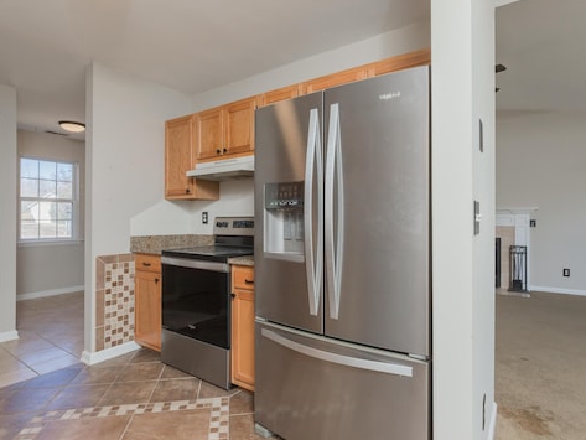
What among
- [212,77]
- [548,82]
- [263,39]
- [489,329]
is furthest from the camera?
[548,82]

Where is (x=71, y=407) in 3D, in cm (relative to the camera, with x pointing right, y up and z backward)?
(-140, -119, -210)

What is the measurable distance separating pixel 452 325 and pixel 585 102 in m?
4.95

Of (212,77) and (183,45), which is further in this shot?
(212,77)

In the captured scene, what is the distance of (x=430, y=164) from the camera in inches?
51.0

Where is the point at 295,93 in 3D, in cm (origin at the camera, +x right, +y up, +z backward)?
(2, 88, -242)

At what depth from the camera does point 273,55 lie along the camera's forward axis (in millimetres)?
2744

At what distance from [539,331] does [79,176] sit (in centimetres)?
671

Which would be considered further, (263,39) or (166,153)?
(166,153)

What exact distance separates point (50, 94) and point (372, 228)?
3.85m

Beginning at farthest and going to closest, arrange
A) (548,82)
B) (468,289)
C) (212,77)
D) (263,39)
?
(548,82)
(212,77)
(263,39)
(468,289)

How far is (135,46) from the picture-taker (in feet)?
8.52

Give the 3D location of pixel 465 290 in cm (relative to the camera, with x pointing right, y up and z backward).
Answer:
(61, -25, -119)

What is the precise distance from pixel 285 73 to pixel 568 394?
3.15m

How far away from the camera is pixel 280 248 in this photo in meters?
1.93

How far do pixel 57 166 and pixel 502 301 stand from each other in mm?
7071

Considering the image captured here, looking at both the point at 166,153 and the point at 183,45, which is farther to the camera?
the point at 166,153

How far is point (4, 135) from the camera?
3357mm

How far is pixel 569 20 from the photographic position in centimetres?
261

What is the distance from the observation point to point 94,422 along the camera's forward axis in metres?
1.94

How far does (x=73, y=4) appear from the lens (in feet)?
6.89

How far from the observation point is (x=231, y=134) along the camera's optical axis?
2.86 m

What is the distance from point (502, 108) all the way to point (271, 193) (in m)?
4.46
